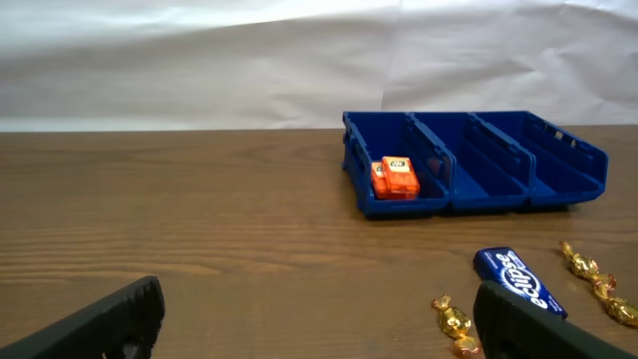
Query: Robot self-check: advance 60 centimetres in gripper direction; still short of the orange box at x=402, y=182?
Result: Nope
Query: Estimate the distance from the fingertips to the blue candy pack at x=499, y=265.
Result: 27.6 centimetres
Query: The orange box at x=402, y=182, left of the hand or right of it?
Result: Right
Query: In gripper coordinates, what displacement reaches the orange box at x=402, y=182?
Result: Right: 8.9 centimetres, down: 10.0 centimetres, forward: 27.7 centimetres
